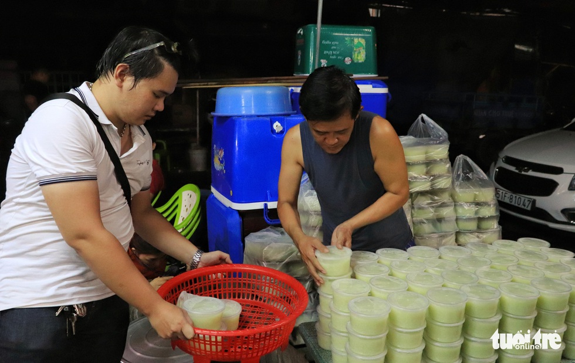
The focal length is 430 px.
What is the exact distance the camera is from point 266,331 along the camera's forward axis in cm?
115

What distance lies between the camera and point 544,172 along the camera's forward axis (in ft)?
15.1

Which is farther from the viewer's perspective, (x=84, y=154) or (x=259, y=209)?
(x=259, y=209)

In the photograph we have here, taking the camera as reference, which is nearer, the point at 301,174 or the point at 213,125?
the point at 301,174

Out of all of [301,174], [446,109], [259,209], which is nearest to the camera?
[301,174]

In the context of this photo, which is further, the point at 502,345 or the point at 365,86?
the point at 365,86

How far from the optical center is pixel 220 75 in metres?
4.03

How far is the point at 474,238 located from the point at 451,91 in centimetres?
240

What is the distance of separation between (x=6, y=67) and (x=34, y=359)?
3092 millimetres

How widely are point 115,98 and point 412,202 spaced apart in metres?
2.39

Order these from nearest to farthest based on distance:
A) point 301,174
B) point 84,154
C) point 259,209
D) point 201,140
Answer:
point 84,154, point 301,174, point 259,209, point 201,140

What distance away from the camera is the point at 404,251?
167 centimetres

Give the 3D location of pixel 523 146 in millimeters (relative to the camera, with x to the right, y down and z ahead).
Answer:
(2765, -413, 5082)

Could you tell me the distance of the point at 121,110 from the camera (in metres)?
1.30

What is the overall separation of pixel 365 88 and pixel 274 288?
6.61 feet

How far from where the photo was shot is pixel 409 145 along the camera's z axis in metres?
3.04

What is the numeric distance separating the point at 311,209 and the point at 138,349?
55.9 inches

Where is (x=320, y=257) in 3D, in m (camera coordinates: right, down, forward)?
(0.11, 0.26, 1.47)

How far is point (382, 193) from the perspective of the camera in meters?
1.90

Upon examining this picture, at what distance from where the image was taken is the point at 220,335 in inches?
43.7

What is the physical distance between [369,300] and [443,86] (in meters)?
4.29

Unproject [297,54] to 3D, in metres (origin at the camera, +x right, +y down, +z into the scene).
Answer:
(0.09, -1.14, 3.87)

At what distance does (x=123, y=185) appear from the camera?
1356 mm
